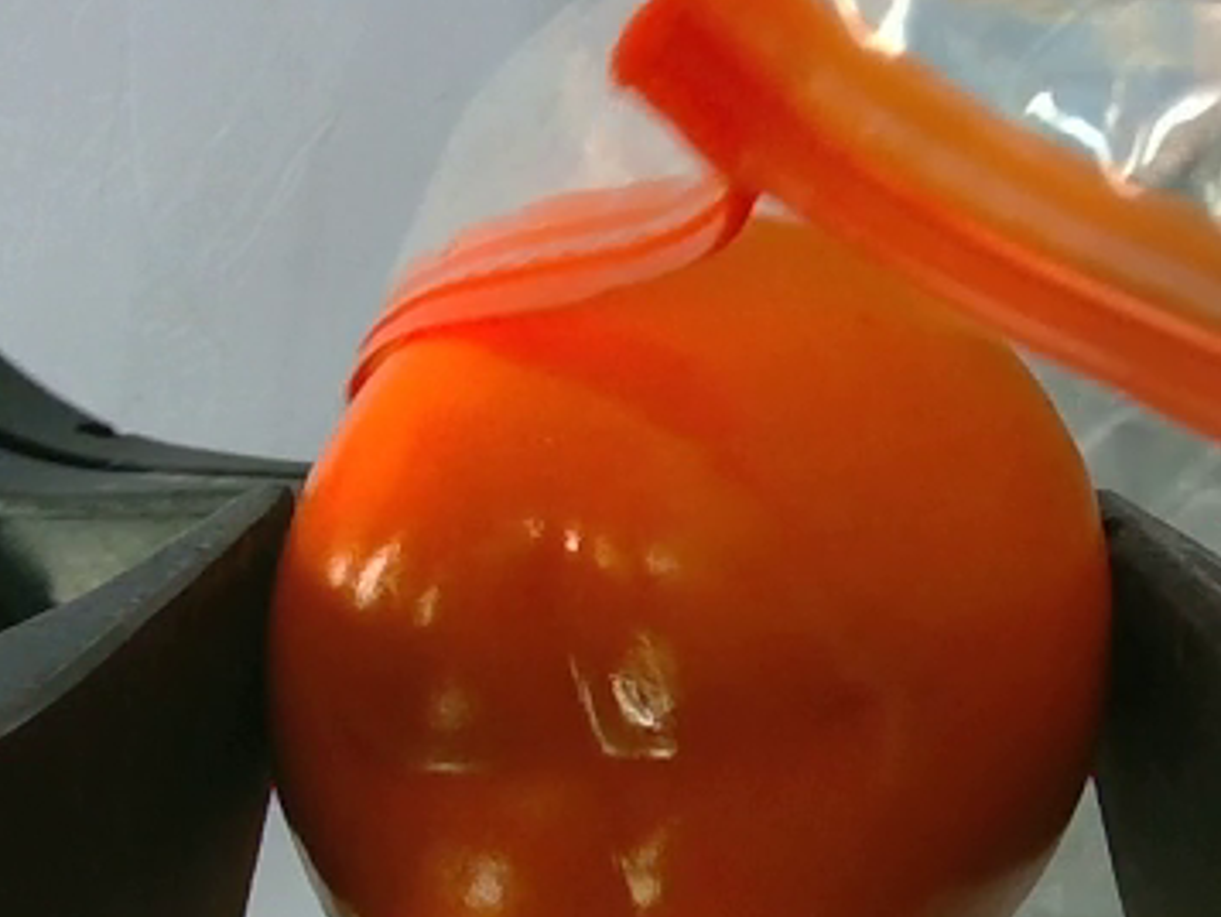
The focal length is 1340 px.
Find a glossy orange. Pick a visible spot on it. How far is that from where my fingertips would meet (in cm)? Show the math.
Where the fingertips would meet: pixel (684, 507), depth ≈ 14.9 cm
Glossy orange: pixel (689, 675), depth ≈ 10.3 cm
Forward = object depth - fingertip depth = 10.3 - 14.9 = -4.6 cm
Right of the fingertips ≈ 0.1 cm
Down from the fingertips ≈ 0.8 cm
Distance = √(forward² + right² + down²) = √((-4.6)² + 0.1² + 0.8²) = 4.7 cm
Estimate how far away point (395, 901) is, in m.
0.108
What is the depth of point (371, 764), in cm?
10.7
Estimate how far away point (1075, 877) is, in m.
0.276
